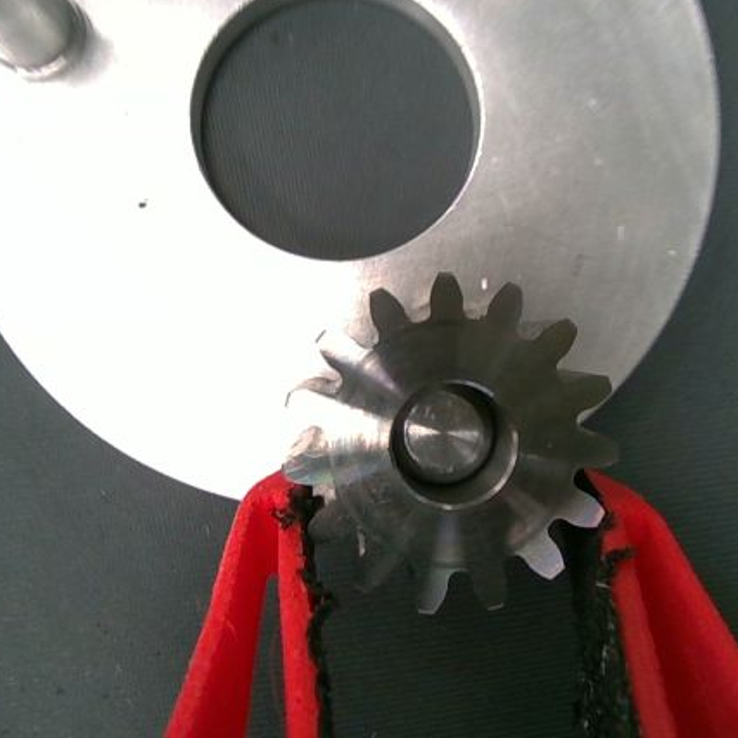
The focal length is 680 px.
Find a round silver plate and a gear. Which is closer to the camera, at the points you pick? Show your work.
Round silver plate: pixel (165, 324), depth ≈ 11.7 cm
Gear: pixel (445, 445), depth ≈ 8.1 cm
Comparison: 8.1 < 11.7
Closer to the camera: gear
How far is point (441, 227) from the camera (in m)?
0.12
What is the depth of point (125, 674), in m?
0.12
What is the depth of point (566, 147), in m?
0.12
